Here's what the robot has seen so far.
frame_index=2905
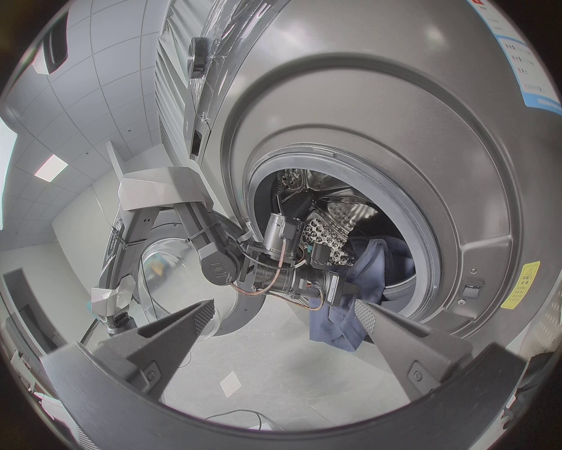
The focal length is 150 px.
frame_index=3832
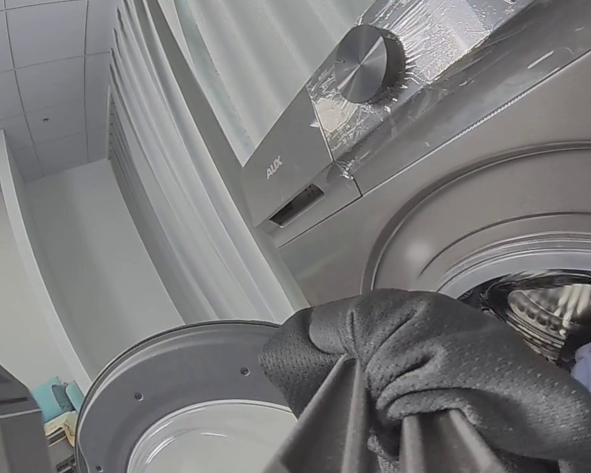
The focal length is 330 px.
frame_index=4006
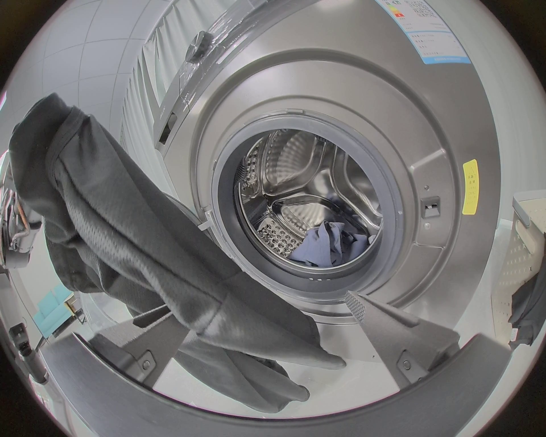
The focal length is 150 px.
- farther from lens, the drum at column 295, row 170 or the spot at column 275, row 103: The drum at column 295, row 170
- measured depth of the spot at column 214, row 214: 30.9 cm
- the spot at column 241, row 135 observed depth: 19.0 cm
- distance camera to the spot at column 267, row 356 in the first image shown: 52.3 cm
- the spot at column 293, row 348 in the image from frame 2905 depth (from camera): 51.5 cm
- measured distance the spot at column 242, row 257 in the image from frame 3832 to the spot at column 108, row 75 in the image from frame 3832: 247.4 cm
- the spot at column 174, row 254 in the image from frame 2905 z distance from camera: 33.6 cm
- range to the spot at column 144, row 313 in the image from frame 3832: 388.8 cm
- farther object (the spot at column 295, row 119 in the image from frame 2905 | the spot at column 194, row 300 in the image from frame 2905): The spot at column 194, row 300 in the image from frame 2905
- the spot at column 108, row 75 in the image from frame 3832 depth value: 277.4 cm
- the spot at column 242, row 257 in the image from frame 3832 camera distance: 164.8 cm
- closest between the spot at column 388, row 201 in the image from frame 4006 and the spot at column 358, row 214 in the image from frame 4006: The spot at column 388, row 201 in the image from frame 4006
